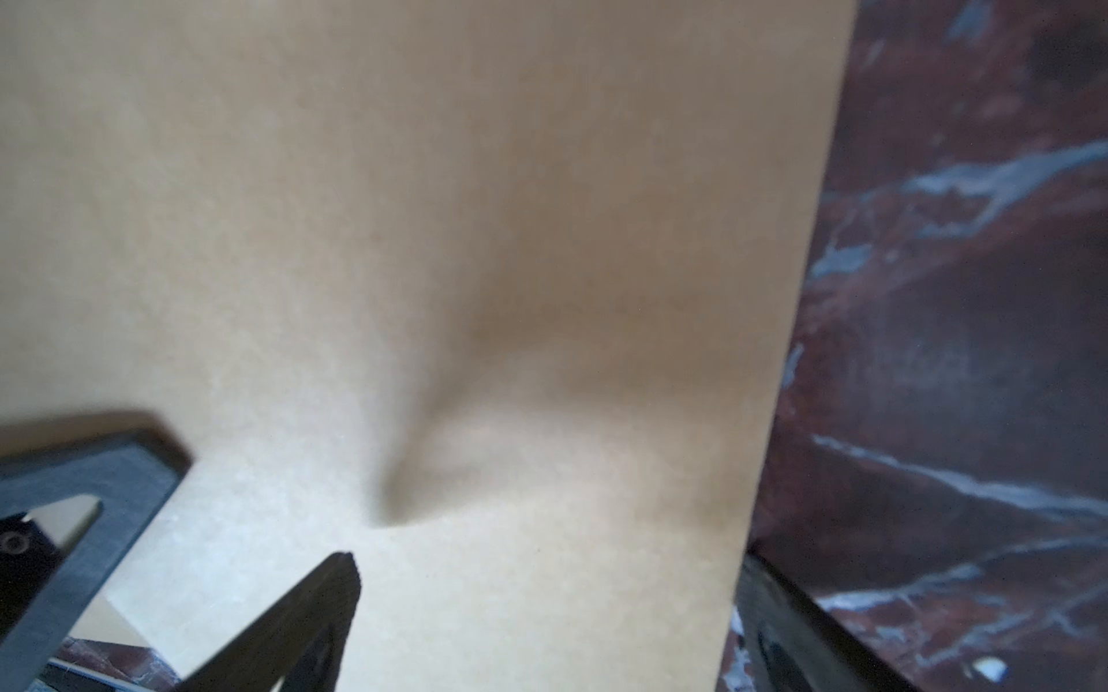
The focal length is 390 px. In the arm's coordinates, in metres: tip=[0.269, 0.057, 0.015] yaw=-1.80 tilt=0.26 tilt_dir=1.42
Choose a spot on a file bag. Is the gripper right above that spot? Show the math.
File bag: at (479, 210)
Spot straight below the gripper: (550, 544)
Error right in the picture ≈ -0.015 m
Error up in the picture ≈ 0.077 m
Picture right, in the arm's axes = (cos(yaw), sin(yaw)) = (cos(-1.80), sin(-1.80)) = (-0.227, -0.974)
Picture up, in the arm's axes = (-sin(yaw), cos(yaw)) = (0.974, -0.227)
Move = error right · picture right + error up · picture up = -0.015 · (-0.227, -0.974) + 0.077 · (0.974, -0.227) = (0.078, -0.003) m
New position = tip + move = (0.269, 0.057) + (0.078, -0.003) = (0.347, 0.054) m
Distance to move = √(0.078² + (-0.003)²) = 0.078 m
Lined up (within 0.02 m)? 0.078 ≥ 0.02, so no
